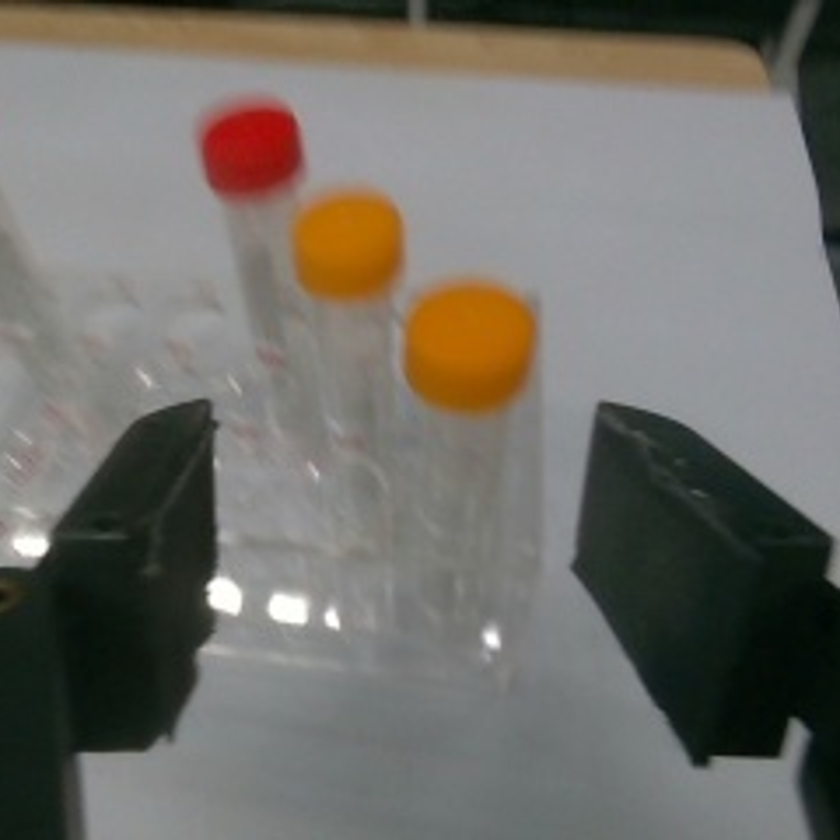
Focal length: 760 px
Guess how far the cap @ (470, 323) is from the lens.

12.3 centimetres

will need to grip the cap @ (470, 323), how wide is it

2.0 centimetres

